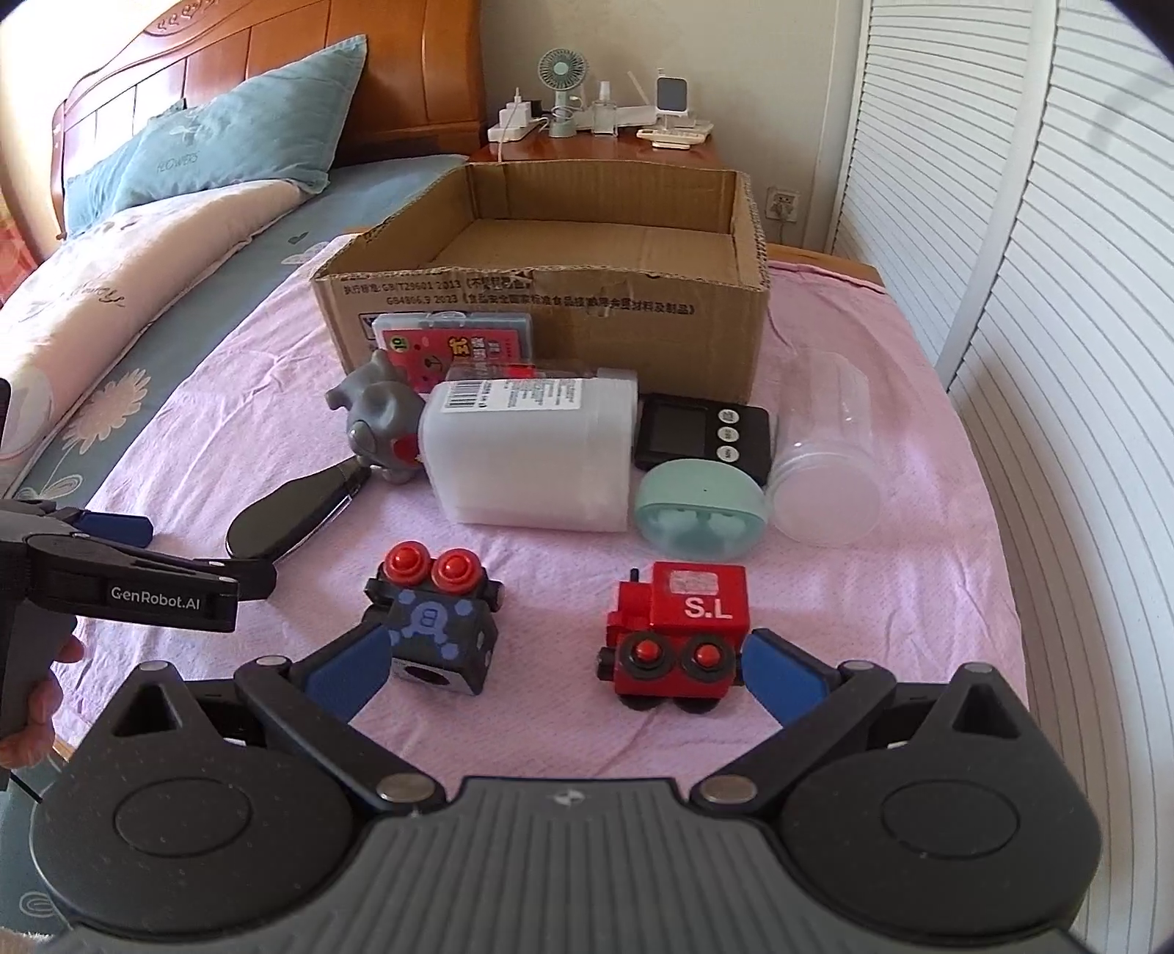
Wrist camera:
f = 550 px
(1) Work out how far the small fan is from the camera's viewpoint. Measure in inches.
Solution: 34.0 in.
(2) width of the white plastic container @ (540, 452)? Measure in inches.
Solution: 3.2 in.
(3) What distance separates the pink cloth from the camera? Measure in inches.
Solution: 8.2 in.
